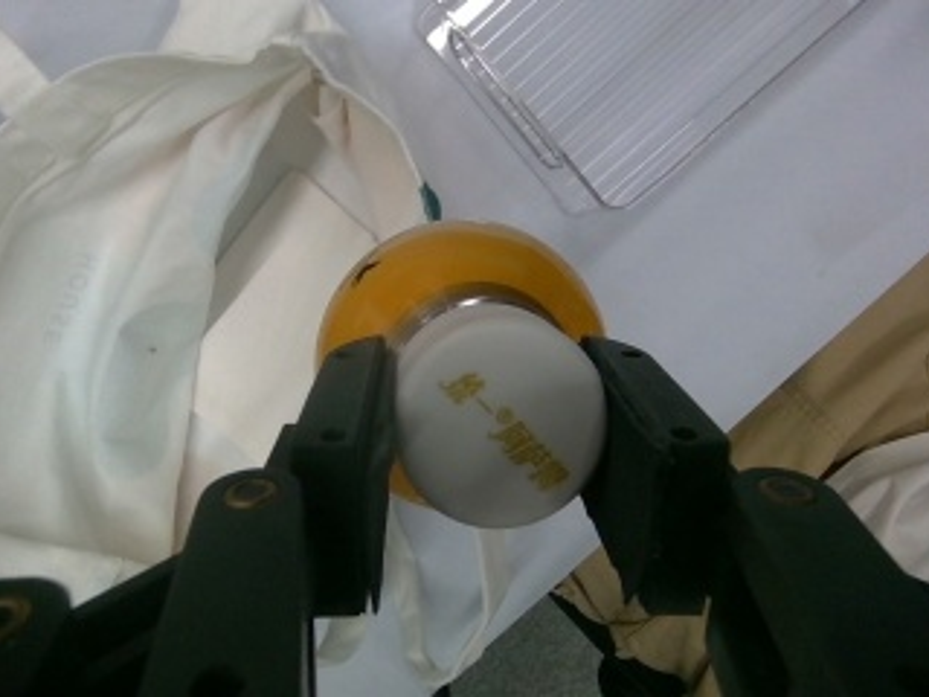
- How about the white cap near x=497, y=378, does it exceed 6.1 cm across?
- no
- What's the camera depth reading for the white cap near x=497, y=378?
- 8.9 cm
